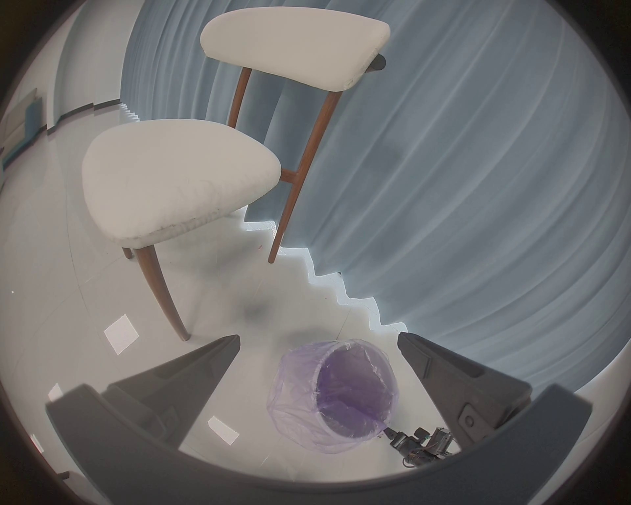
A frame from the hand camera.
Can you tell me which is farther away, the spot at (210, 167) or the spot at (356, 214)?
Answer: Of the spot at (210, 167) and the spot at (356, 214), the one with the larger depth is the spot at (356, 214).
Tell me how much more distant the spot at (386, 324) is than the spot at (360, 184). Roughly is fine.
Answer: How much farther the spot at (386, 324) is than the spot at (360, 184) from the camera: 0.18 m.
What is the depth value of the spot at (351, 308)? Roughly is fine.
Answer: Along the camera's viewing axis, the spot at (351, 308) is 0.73 m out.
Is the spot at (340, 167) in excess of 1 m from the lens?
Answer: No.
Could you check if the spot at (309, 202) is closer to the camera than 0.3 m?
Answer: No.
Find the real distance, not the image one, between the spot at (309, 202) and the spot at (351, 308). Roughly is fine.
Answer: The actual distance between the spot at (309, 202) and the spot at (351, 308) is close to 0.49 m.
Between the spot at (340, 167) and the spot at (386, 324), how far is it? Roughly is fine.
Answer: The distance from the spot at (386, 324) to the spot at (340, 167) is 0.67 m.
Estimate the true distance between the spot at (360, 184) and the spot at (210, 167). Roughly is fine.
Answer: Straight-line distance, the spot at (360, 184) to the spot at (210, 167): 0.45 m.
